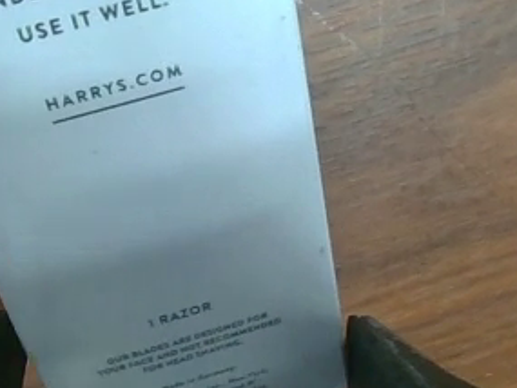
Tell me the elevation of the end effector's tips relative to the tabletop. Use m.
0.016 m.
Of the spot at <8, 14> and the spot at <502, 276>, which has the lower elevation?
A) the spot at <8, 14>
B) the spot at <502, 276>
B)
